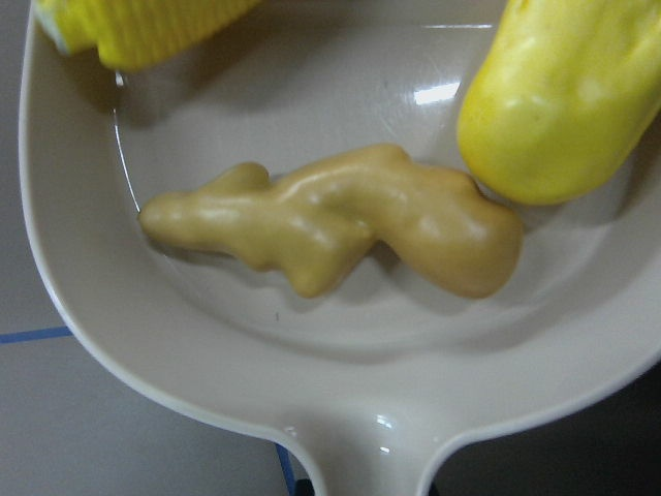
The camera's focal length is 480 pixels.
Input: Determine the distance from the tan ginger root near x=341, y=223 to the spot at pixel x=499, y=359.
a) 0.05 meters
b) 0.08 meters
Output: b)
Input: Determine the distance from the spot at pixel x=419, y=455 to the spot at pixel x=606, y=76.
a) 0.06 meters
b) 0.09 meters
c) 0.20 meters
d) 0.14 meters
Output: d)
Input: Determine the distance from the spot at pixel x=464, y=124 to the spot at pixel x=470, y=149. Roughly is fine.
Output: 0.01 meters
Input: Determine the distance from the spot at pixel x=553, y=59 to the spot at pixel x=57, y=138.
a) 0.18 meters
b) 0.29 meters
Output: a)
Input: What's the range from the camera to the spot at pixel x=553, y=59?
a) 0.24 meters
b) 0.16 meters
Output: b)
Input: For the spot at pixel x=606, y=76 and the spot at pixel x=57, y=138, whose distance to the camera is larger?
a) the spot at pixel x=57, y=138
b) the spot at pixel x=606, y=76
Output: a)
